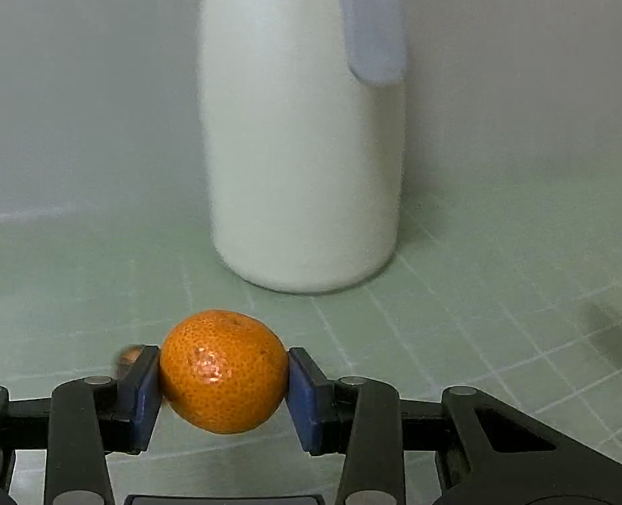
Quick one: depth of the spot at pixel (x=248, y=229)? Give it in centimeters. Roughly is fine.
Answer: 31 centimeters
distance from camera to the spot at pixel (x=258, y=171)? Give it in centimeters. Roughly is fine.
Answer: 29 centimeters
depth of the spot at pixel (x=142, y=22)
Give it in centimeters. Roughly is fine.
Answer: 33 centimeters
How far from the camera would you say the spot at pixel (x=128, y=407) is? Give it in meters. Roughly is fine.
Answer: 0.10 meters
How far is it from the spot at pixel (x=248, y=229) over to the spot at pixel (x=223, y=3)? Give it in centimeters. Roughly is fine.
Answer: 14 centimeters
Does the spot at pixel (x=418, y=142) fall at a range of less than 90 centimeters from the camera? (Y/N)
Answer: Y
